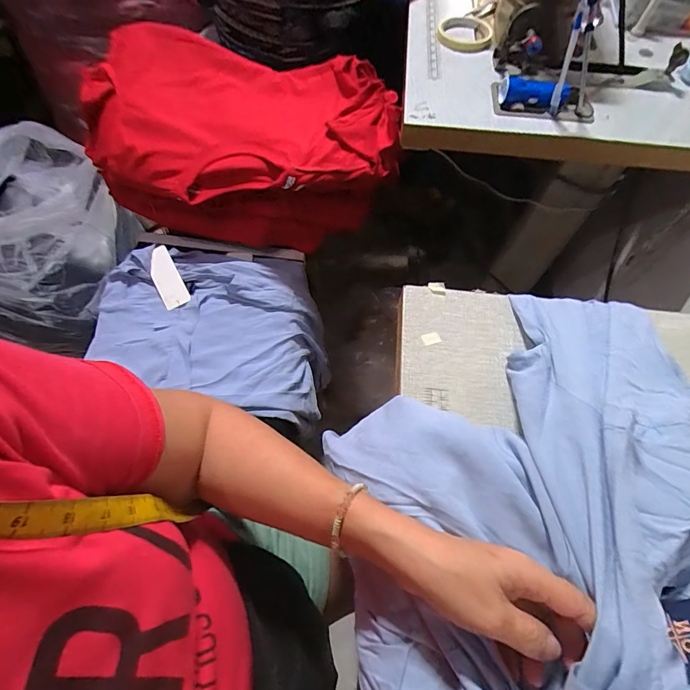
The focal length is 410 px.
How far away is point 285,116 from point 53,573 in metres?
0.828

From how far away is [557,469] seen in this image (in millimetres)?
320

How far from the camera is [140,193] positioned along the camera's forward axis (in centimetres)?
72.3

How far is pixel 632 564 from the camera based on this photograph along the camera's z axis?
0.262 metres

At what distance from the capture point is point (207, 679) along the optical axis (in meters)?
0.277

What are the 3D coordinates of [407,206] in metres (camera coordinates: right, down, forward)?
(0.196, -0.433, 1.266)

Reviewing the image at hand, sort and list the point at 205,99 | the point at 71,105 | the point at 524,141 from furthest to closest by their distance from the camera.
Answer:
the point at 71,105, the point at 205,99, the point at 524,141

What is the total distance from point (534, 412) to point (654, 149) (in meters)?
0.510

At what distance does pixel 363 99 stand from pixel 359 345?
0.553 m

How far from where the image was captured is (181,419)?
1.092 ft

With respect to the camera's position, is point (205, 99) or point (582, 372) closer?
point (582, 372)

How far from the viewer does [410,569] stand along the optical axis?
0.867 ft

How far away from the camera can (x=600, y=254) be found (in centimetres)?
102.4

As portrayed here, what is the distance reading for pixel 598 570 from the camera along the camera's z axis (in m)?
0.264

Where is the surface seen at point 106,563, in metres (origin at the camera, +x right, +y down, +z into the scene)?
(-0.129, 0.119, 0.220)

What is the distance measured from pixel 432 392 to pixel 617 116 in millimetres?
583

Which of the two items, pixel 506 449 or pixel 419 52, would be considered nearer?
pixel 506 449

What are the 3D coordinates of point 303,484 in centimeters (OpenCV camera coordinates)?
(-3.2, 10.8, 31.5)

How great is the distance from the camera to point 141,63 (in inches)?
28.30

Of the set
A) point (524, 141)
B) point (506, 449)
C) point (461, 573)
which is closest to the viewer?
point (461, 573)

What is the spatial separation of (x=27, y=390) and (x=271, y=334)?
49.7 cm

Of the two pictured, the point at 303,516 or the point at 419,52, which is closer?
the point at 303,516

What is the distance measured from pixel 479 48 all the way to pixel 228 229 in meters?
0.544
